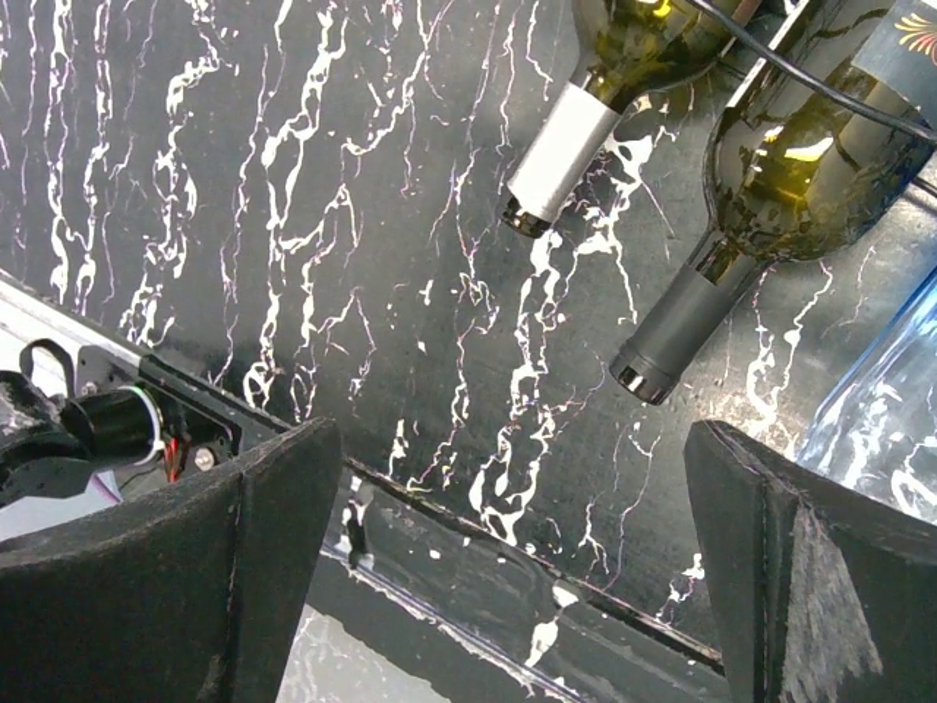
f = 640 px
In the pointing direction, the distance still to close between the jaws and the wine bottle @ (652, 43) is 18.2 centimetres.
To line the gripper up with the wine bottle @ (652, 43), it needs to move 5.3 centimetres to the right.
